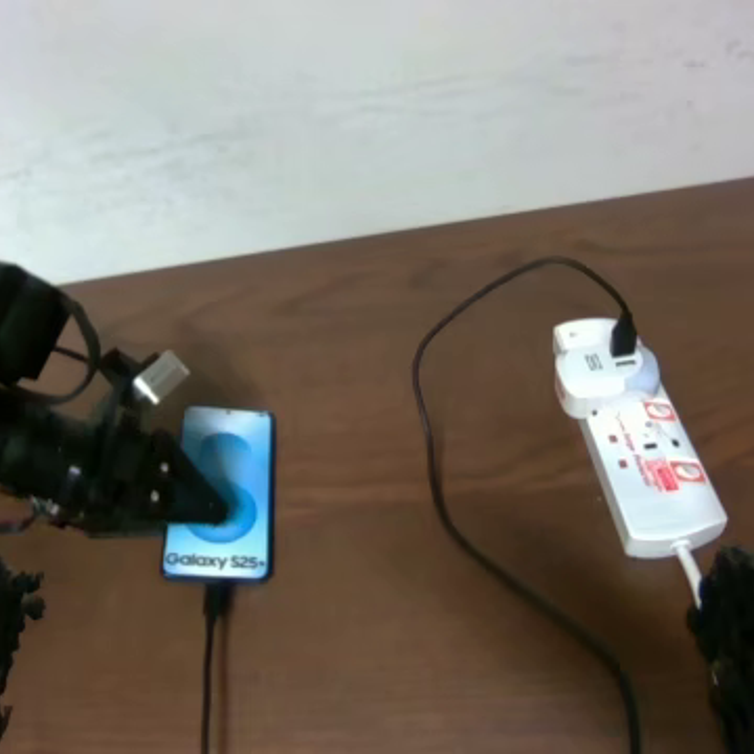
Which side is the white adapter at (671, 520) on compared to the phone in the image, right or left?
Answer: right
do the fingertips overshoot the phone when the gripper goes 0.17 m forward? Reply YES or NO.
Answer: NO
